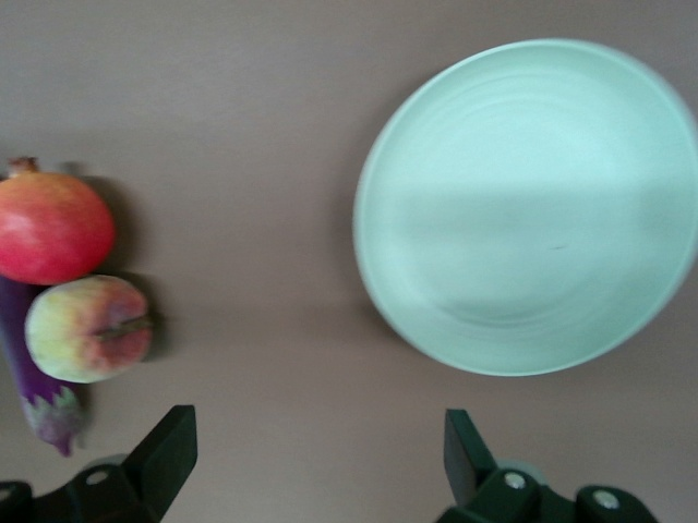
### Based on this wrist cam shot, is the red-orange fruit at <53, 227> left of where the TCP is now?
yes

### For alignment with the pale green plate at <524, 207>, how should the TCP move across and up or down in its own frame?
right 13.5 centimeters, up 8.3 centimeters

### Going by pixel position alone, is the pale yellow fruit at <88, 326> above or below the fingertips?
above

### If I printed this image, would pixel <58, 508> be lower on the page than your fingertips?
yes

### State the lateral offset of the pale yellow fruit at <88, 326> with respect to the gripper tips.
left 16.8 centimeters

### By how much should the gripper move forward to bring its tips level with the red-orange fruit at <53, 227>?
around 10.9 centimeters

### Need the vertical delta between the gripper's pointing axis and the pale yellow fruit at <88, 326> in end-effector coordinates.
up 0.2 centimeters

